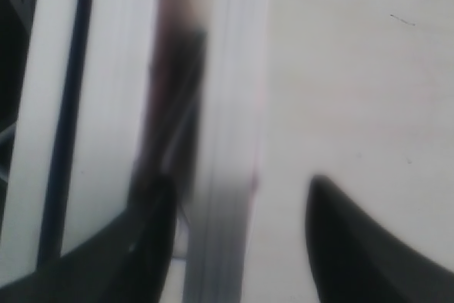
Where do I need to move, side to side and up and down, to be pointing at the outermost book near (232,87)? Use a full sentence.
In the plane at right angles to the fingers, the tool must move to align with the outermost book near (232,87) by 0.3 cm left and 3.8 cm up.
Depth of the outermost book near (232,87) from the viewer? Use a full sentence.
The outermost book near (232,87) has a depth from the camera of 10.8 cm.
